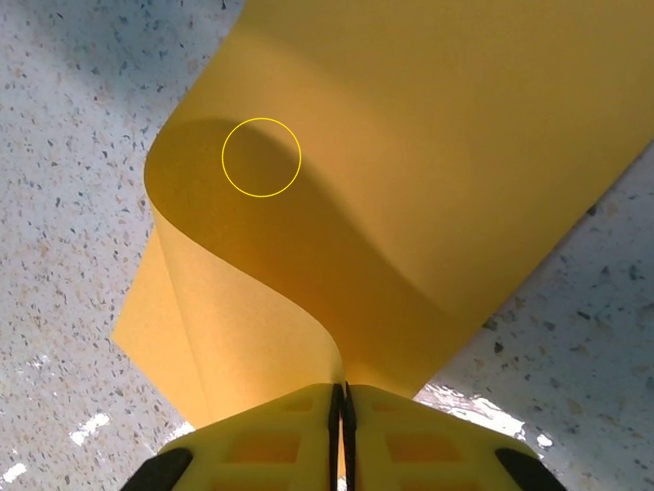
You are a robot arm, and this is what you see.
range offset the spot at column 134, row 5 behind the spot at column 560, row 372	3.7 centimeters
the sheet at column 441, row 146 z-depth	9.2 centimeters
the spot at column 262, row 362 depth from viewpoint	11.5 centimeters
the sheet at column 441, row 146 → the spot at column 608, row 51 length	3.4 centimeters
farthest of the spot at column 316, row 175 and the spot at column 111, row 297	the spot at column 111, row 297
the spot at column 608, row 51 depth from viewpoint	7.6 centimeters
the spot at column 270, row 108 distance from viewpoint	11.0 centimeters
